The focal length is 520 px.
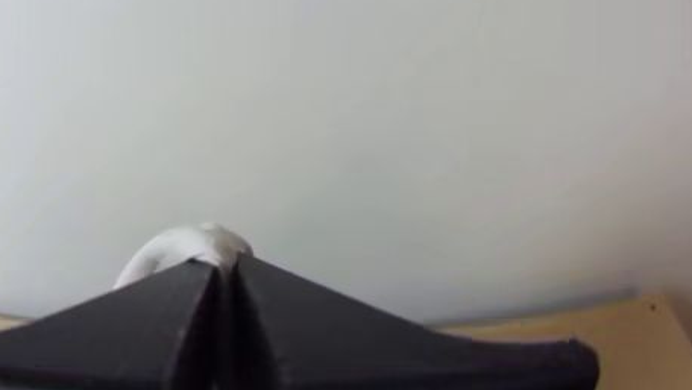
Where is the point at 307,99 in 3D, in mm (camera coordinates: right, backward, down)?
(-33, -445, -82)

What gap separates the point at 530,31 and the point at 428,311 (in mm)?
311

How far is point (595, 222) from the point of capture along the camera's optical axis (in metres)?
0.526

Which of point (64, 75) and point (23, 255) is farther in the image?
point (23, 255)

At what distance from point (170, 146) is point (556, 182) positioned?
0.379 meters

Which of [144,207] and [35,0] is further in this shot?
[144,207]

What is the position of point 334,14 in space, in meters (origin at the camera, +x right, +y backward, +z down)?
(-0.006, -0.409, -0.146)

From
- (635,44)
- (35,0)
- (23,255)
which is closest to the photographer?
(35,0)

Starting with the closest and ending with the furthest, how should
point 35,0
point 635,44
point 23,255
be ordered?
point 35,0
point 635,44
point 23,255

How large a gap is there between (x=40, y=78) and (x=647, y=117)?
602mm

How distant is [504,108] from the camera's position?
45.7 centimetres

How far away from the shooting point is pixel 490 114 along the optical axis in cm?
45.9

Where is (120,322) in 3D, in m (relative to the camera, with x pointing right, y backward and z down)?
(-0.027, -0.059, 0.016)

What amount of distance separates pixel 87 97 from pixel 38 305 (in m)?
0.299

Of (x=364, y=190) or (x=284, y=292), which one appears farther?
(x=364, y=190)

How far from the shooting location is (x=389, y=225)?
51.1 cm

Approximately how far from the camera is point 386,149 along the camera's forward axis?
0.471 meters

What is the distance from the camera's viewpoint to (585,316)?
517 mm

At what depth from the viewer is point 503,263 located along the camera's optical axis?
1.779 ft

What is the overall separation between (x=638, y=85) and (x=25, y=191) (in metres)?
0.640

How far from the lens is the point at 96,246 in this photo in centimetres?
51.4

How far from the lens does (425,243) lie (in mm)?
524

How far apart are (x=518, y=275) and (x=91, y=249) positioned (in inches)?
18.30
